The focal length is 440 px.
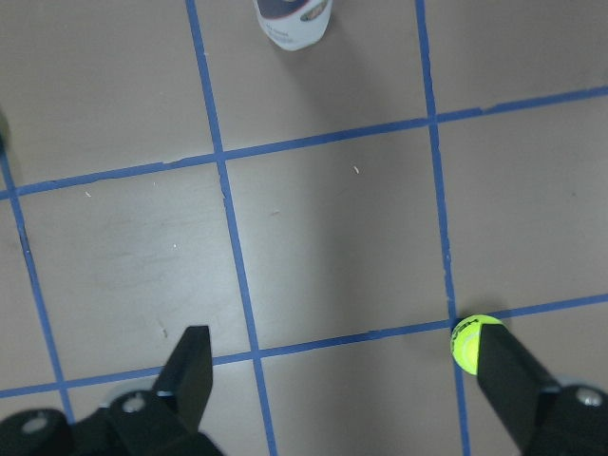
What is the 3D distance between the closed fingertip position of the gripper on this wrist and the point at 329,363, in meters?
0.397

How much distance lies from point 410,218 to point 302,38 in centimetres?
22.7

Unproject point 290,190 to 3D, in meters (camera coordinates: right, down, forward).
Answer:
(-0.024, -0.041, 0.502)

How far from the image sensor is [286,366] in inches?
21.09

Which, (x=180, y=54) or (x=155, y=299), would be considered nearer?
(x=180, y=54)

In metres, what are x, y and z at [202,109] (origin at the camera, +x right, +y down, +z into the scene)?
(-0.120, -0.128, 0.487)

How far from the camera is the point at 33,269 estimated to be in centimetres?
51.3

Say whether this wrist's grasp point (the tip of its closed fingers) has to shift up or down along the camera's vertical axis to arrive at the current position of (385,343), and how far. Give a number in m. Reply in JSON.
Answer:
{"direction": "down", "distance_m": 0.101}

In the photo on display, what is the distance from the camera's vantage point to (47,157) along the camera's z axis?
49.3 centimetres

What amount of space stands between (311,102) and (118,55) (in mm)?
213

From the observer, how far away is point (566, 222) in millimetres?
513

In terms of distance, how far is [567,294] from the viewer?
52.6 centimetres

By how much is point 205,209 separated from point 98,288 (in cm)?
15.8

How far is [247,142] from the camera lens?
0.493 m

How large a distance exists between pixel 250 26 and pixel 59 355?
1.449ft

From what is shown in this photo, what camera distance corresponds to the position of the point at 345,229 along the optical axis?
510 millimetres

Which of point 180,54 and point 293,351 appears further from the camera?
point 293,351

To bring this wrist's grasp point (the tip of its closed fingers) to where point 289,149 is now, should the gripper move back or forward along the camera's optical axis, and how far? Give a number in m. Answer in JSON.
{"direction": "forward", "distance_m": 0.336}

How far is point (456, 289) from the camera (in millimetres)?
523

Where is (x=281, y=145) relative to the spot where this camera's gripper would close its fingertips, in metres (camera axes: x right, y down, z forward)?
(-0.045, -0.129, 0.335)

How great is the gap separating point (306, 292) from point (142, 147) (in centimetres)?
24.7

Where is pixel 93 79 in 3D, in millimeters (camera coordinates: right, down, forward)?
(-237, -160, 481)

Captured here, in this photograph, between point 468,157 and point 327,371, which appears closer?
point 468,157

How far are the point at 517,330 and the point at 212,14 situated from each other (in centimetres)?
50.0

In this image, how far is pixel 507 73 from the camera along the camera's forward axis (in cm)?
48.6
